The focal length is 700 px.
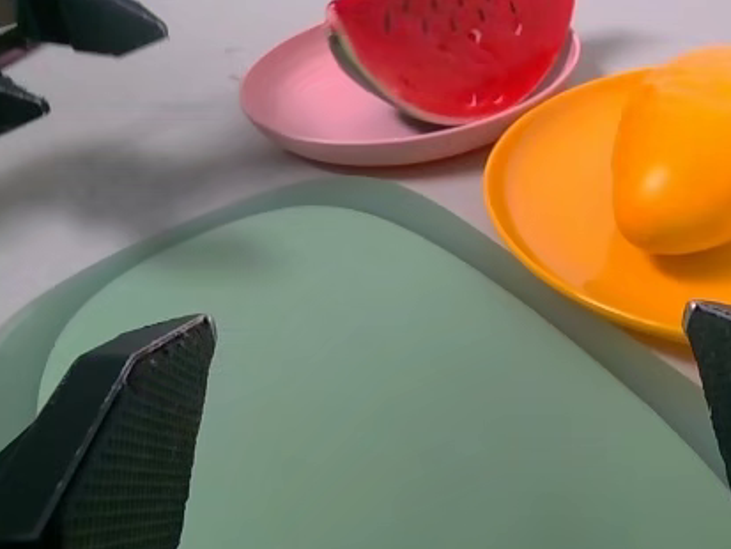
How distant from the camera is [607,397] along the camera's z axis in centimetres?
21.4

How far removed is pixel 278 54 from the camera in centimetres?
44.1

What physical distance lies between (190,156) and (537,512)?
28.6 cm

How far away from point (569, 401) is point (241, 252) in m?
0.160

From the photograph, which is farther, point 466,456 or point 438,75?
point 438,75

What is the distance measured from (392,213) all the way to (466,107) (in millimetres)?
78

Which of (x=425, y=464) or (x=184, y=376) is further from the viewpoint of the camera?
(x=425, y=464)

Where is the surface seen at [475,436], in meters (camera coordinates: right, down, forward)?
(0.034, 0.050, 0.214)

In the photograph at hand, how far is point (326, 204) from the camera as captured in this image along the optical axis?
32.8 centimetres

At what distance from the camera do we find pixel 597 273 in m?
0.250

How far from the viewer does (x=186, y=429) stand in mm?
90

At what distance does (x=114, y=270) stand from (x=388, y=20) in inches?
6.62

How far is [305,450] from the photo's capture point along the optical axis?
22.4cm

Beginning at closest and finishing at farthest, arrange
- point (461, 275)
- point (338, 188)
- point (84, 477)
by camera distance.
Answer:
point (84, 477)
point (461, 275)
point (338, 188)

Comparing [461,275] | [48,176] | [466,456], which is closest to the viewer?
[466,456]

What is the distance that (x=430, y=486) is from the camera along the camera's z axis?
0.667 ft

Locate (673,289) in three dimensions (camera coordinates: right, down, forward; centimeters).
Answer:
(10.6, 0.5, 23.7)

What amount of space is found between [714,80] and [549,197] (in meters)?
0.075

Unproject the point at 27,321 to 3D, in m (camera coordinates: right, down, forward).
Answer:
(-0.145, 0.020, 0.303)

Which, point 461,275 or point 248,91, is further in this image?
point 248,91

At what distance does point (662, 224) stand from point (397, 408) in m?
0.104

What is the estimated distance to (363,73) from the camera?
0.322 m

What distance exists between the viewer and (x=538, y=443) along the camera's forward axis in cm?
20.7
